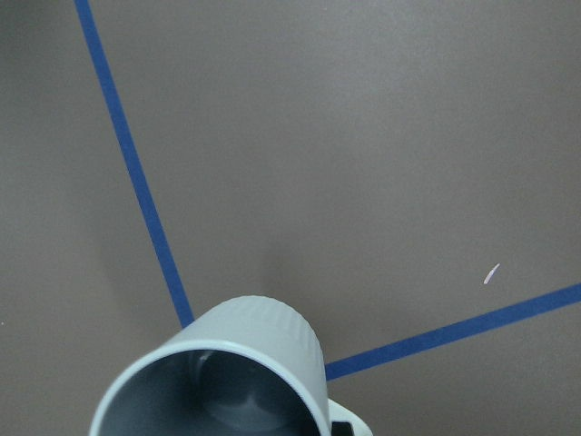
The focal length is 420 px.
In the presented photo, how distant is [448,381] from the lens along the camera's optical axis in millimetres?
249

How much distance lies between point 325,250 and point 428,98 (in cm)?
11.3

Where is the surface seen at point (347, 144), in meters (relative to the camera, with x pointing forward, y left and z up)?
(0.264, -0.035, 0.045)

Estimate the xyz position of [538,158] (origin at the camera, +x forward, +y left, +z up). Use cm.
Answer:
(24.8, -14.6, 3.4)

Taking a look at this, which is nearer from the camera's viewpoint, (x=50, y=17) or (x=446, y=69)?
(x=446, y=69)

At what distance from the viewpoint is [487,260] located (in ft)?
0.818

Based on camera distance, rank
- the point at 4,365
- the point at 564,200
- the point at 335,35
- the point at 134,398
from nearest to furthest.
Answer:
1. the point at 134,398
2. the point at 564,200
3. the point at 335,35
4. the point at 4,365

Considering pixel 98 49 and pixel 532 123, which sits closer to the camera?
pixel 532 123

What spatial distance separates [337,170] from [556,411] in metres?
0.190

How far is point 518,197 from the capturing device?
0.249 m

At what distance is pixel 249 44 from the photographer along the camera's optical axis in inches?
10.89

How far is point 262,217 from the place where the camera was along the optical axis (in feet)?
0.885

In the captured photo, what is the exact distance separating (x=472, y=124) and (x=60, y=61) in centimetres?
28.1

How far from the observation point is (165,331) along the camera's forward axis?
274 millimetres

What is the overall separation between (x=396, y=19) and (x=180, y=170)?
0.169 meters

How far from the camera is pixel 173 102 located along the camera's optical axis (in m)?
0.282

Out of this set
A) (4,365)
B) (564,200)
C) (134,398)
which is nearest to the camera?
(134,398)

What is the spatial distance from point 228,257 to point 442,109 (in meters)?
0.163

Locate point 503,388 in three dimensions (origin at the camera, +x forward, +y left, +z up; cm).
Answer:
(24.5, -12.4, -10.0)

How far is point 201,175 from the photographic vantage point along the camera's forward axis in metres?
0.277

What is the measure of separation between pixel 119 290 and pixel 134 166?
84 millimetres

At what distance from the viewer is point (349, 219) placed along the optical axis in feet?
0.859

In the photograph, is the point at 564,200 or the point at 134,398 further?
the point at 564,200
